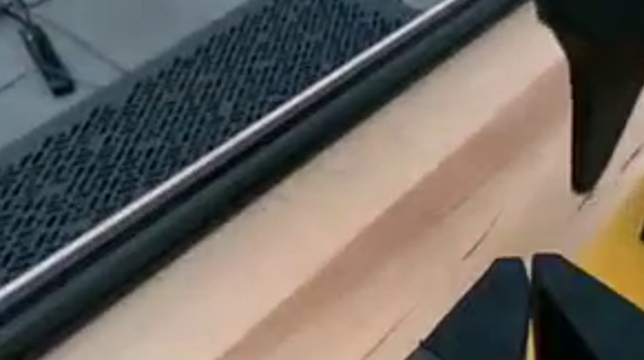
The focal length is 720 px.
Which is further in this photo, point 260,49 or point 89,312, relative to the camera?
point 260,49

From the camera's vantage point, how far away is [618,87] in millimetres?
260

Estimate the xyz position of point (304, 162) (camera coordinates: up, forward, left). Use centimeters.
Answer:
(0.9, 37.1, 0.7)

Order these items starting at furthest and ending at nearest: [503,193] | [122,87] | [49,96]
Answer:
[49,96]
[122,87]
[503,193]

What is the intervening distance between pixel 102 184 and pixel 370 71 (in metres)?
0.36

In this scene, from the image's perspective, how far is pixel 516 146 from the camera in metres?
0.37

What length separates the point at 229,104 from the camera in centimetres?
75.7

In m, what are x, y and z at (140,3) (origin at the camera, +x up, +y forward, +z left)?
(0.463, 1.985, 0.459)

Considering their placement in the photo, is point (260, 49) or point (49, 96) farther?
point (49, 96)

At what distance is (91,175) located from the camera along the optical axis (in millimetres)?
693

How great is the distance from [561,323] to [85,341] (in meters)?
0.26

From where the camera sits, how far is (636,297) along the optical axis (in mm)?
292

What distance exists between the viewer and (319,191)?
35.7 cm

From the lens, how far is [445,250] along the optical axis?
0.32 metres

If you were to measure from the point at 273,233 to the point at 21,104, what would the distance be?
150.6 cm

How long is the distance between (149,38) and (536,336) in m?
1.87

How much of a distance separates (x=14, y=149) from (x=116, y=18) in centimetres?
128.9

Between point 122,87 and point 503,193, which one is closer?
point 503,193

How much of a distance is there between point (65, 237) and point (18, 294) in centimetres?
35.2

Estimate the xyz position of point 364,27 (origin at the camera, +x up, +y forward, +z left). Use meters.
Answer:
(0.179, 0.845, -0.052)

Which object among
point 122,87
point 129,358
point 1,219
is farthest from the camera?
point 122,87

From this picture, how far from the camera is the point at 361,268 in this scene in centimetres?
32.1

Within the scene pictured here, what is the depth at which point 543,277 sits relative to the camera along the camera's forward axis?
3.60 inches
